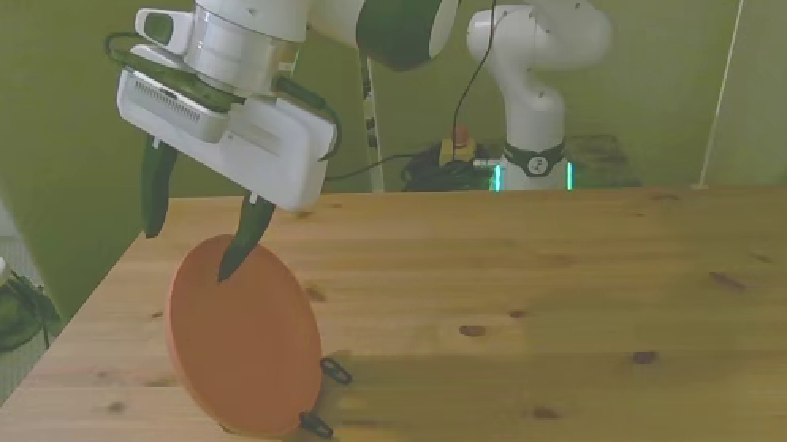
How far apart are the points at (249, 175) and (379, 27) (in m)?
0.162
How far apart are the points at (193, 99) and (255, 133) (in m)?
0.065
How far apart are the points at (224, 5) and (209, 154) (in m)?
0.124
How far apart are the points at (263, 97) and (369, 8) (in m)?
0.113
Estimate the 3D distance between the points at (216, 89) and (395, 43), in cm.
14.9
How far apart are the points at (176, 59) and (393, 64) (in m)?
0.176
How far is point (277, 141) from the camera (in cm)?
49.2
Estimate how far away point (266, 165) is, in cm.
49.7
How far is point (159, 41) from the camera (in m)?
0.489
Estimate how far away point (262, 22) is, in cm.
45.8
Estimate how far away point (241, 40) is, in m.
0.458
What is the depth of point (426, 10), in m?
0.501
